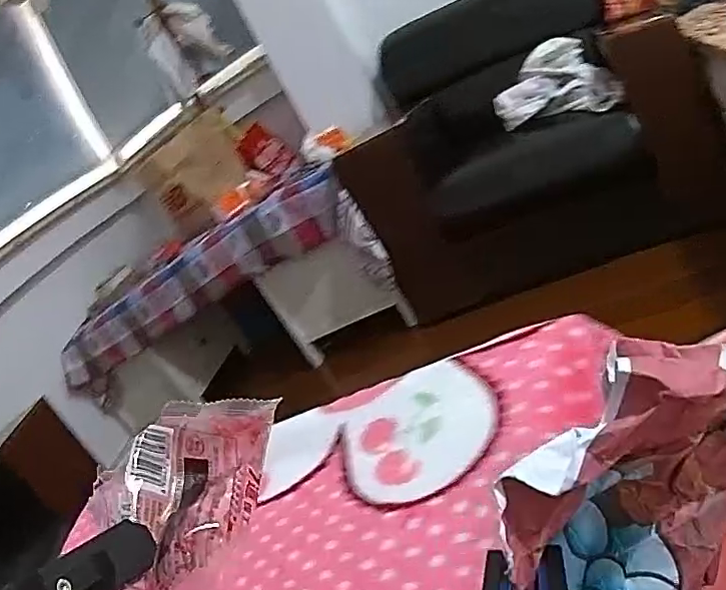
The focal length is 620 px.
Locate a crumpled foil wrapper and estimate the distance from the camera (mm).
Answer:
(681, 474), 107 mm

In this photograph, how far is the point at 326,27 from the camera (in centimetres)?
200.4

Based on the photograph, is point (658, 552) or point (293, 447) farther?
point (293, 447)

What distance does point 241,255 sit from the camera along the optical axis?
69.87 inches

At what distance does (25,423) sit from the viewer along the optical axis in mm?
1168

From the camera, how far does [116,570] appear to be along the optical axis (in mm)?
181

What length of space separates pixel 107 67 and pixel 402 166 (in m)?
1.732

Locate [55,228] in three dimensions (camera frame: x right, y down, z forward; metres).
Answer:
(-1.253, -0.311, 2.269)

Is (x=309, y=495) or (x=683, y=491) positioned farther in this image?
(x=309, y=495)

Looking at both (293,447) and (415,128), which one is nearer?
(293,447)

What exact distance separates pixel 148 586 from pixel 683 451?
179 millimetres

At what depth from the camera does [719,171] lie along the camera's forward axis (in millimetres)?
1265

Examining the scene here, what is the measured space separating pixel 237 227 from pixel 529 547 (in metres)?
1.698

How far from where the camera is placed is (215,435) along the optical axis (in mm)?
227

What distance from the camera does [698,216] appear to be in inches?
52.12

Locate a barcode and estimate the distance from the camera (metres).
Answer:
(154, 461), 0.221 metres

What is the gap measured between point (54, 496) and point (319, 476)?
103.2 cm

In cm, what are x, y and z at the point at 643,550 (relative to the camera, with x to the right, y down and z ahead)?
(5.5, 5.1, 10.6)

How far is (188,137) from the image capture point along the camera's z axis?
204.5cm
